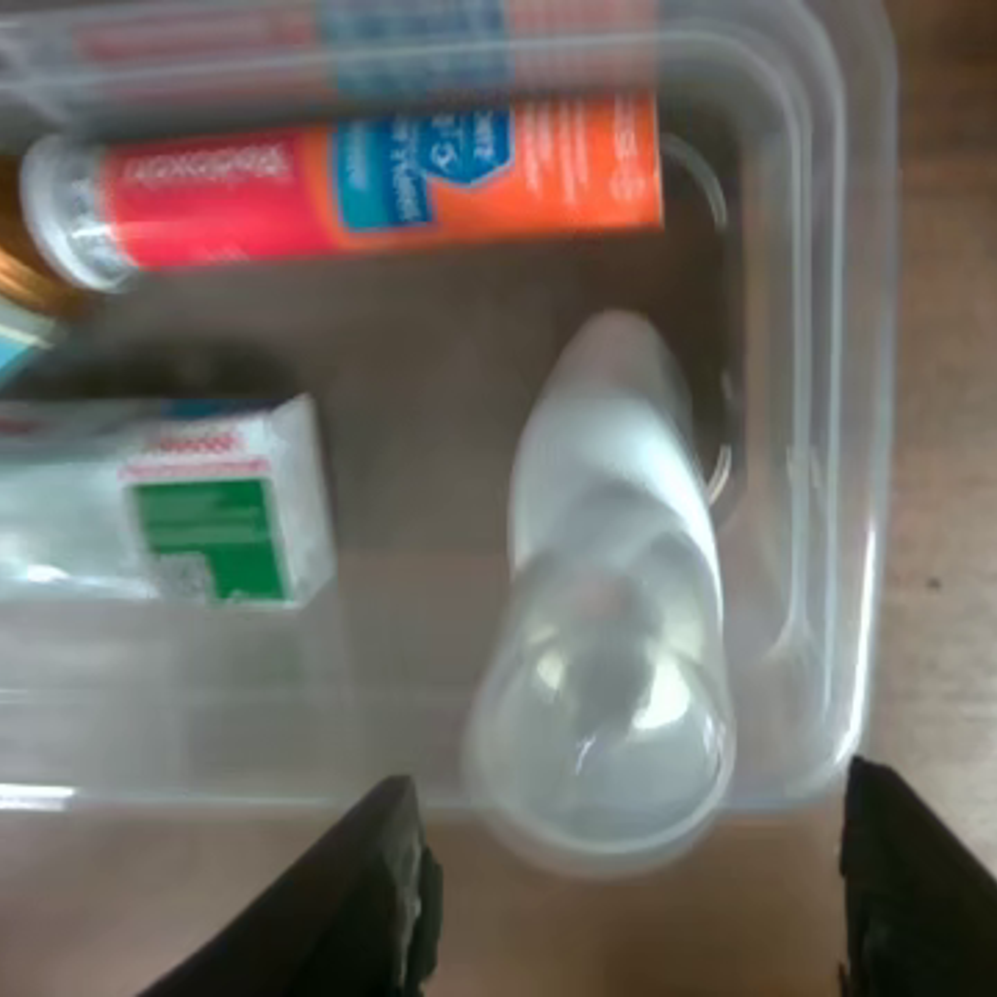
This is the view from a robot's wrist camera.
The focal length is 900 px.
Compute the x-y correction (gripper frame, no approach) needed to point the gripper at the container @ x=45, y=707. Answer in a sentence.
The alignment correction needed for the container @ x=45, y=707 in the tool frame is 178 millimetres left and 110 millimetres down.
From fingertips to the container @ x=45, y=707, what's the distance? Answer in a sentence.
The Euclidean distance from the gripper fingertips to the container @ x=45, y=707 is 262 millimetres.
